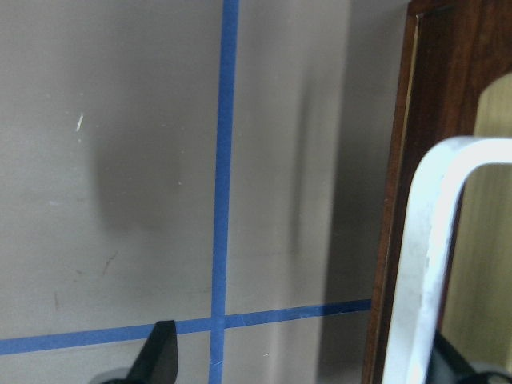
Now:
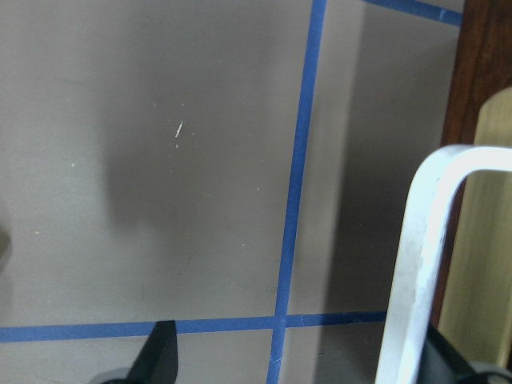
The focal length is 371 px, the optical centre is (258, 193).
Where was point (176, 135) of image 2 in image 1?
[77, 129]
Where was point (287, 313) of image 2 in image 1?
[225, 313]
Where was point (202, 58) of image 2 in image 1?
[100, 40]
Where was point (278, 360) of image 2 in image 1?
[219, 363]
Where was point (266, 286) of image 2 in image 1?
[198, 287]
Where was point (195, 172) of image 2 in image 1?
[104, 168]
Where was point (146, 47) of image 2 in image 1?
[31, 31]
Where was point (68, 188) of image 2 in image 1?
out of view
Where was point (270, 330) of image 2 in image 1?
[208, 333]
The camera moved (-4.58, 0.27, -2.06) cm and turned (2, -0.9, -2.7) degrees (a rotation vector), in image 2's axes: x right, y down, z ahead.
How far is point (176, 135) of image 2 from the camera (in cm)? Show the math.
Same point in image 1: (77, 129)
Lens distortion: small
With the camera's turn undone = (77, 129) rotated by (-2, 0.9, 2.7) degrees = (88, 134)
Shift in x = 88 - 176 = -88 px
Pixels from centre = 88 - 258 = -170 px
Depth = (focal length · move right - pixels from centre · move ahead) / shift = (371 · (-4.58) - (-170) · (-2.06)) / (-88) = (-1699.18 - 350.2) / (-88) = -2049.38 / (-88) = 23.3 cm
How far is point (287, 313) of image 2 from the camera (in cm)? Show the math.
Same point in image 1: (225, 313)
Lens distortion: small
With the camera's turn undone = (225, 313) rotated by (-2, 0.9, 2.7) degrees = (225, 326)
Shift in x = 225 - 287 = -62 px
Pixels from centre = 225 - 258 = -33 px
Depth = (focal length · move right - pixels from centre · move ahead) / shift = (371 · (-4.58) - (-33) · (-2.06)) / (-62) = (-1699.18 - 67.98) / (-62) = -1767.16 / (-62) = 28.5 cm
